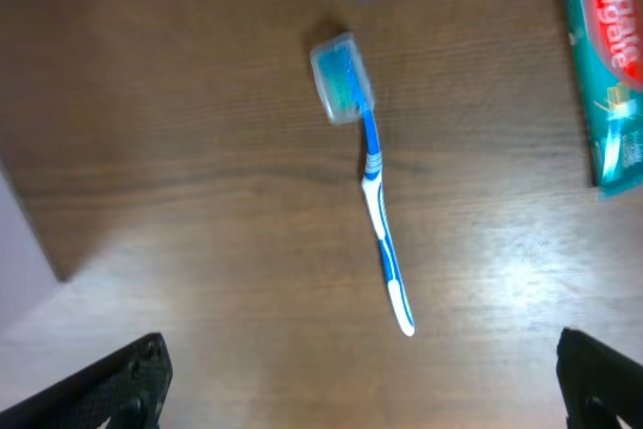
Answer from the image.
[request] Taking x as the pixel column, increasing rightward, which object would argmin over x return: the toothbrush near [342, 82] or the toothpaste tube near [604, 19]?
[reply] The toothbrush.
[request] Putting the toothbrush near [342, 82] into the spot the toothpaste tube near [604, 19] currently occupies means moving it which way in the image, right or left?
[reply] Right.
